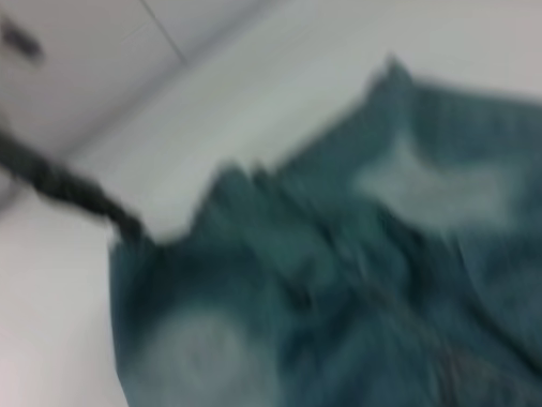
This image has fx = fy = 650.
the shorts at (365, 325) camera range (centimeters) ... 36.5
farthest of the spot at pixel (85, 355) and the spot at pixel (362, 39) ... spot at pixel (362, 39)
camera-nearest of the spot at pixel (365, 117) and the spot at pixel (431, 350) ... spot at pixel (431, 350)
